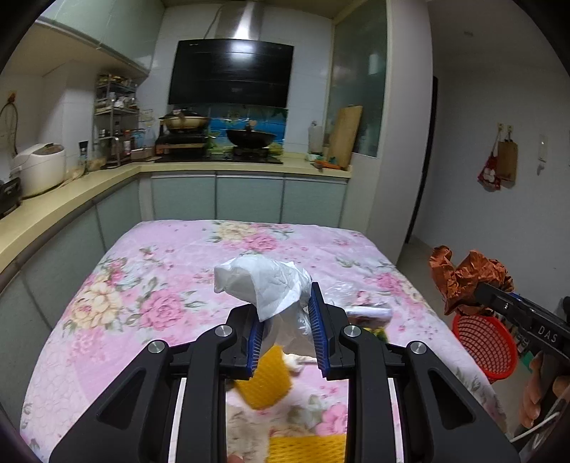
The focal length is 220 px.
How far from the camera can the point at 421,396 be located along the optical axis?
0.04 metres

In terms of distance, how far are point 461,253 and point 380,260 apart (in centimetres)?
191.9

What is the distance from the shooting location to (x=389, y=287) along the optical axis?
38.9cm

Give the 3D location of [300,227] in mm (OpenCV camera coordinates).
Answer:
(44, -27, 607)

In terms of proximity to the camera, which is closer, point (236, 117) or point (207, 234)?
point (207, 234)

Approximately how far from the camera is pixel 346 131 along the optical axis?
1.18 meters

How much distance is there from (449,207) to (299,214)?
1713mm

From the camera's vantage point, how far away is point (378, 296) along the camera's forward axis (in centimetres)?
35.7

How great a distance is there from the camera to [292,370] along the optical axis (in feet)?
0.75

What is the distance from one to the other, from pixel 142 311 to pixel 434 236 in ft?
8.42

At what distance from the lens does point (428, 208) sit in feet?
6.88

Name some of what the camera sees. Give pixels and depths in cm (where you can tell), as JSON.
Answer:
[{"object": "clear plastic bag", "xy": [345, 288]}, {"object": "flowered pink table", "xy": [142, 285], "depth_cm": 31.0}, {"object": "red mesh basket", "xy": [484, 345]}, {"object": "crumpled white tissue", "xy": [263, 281], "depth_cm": 9.1}, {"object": "kitchen counter", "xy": [71, 188]}]

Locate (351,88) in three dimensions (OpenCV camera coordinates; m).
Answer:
(0.424, -0.948, 1.127)

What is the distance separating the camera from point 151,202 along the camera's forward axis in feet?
3.38

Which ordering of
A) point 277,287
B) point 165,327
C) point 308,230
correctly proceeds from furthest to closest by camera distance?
point 308,230 → point 165,327 → point 277,287

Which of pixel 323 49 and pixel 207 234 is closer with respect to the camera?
pixel 207 234

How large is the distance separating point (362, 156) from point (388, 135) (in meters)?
0.22

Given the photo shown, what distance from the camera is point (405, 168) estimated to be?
38.31 inches
